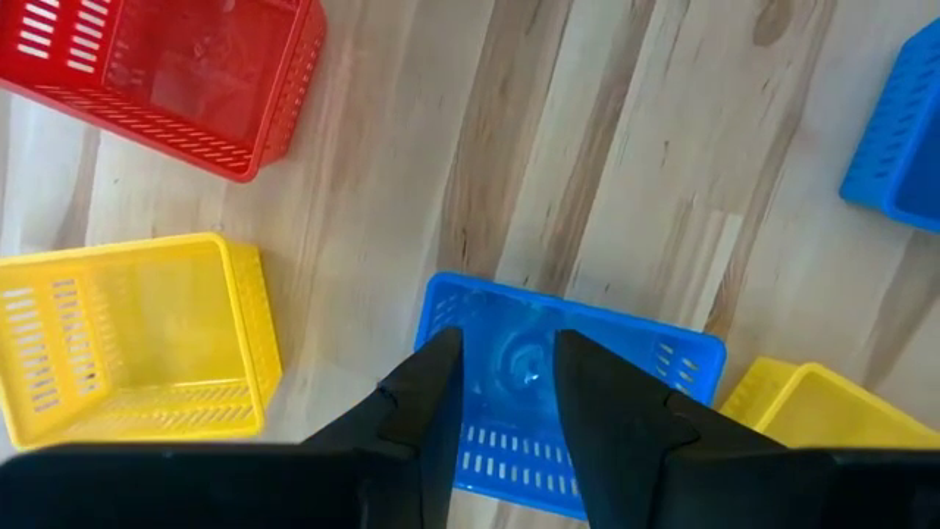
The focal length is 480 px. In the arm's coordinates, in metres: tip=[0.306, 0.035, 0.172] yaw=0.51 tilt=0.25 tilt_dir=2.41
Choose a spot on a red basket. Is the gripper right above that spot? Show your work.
Red basket: pixel (184, 72)
Spot straight below the gripper: (515, 264)
Error right in the picture ≈ -0.204 m
Error up in the picture ≈ 0.117 m
Picture right, in the arm's axes = (cos(yaw), sin(yaw)) = (cos(0.51), sin(0.51)) = (0.873, 0.488)
Picture up, in the arm's axes = (-sin(yaw), cos(yaw)) = (-0.488, 0.873)
Move = error right × picture right + error up × picture up = -0.204 × (0.873, 0.488) + 0.117 × (-0.488, 0.873) = (-0.235, 0.003) m
Goal = tip + move = (0.306, 0.035) + (-0.235, 0.003) = (0.071, 0.038) m
Distance to move = √((-0.235)² + 0.003²) = 0.235 m
Lined up (within 0.02 m)? 0.235 ≥ 0.02, so no
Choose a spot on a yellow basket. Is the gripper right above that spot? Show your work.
Yellow basket: pixel (141, 362)
Spot straight below the gripper: (515, 264)
Error right in the picture ≈ -0.254 m
Error up in the picture ≈ -0.069 m
Picture right, in the arm's axes = (cos(yaw), sin(yaw)) = (cos(0.51), sin(0.51)) = (0.873, 0.488)
Picture up, in the arm's axes = (-sin(yaw), cos(yaw)) = (-0.488, 0.873)
Move = error right × picture right + error up × picture up = -0.254 × (0.873, 0.488) + (-0.069) × (-0.488, 0.873) = (-0.188, -0.184) m
Goal = tip + move = (0.306, 0.035) + (-0.188, -0.184) = (0.118, -0.149) m
Distance to move = √((-0.188)² + (-0.184)²) = 0.263 m
Lined up (within 0.02 m)? 0.263 ≥ 0.02, so no
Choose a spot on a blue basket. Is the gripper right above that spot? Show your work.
Blue basket: pixel (514, 462)
Spot straight below the gripper: (515, 264)
Error right in the picture ≈ 0.001 m
Error up in the picture ≈ -0.120 m
Picture right, in the arm's axes = (cos(yaw), sin(yaw)) = (cos(0.51), sin(0.51)) = (0.873, 0.488)
Picture up, in the arm's axes = (-sin(yaw), cos(yaw)) = (-0.488, 0.873)
Move = error right × picture right + error up × picture up = 0.001 × (0.873, 0.488) + (-0.120) × (-0.488, 0.873) = (0.059, -0.104) m
Goal = tip + move = (0.306, 0.035) + (0.059, -0.104) = (0.365, -0.069) m
Distance to move = √(0.059² + (-0.104)²) = 0.120 m
Lined up (within 0.02 m)? 0.120 ≥ 0.02, so no
